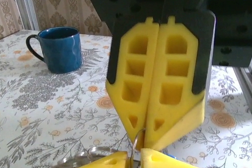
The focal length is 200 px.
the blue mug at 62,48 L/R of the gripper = Left
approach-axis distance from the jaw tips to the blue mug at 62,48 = 34 centimeters
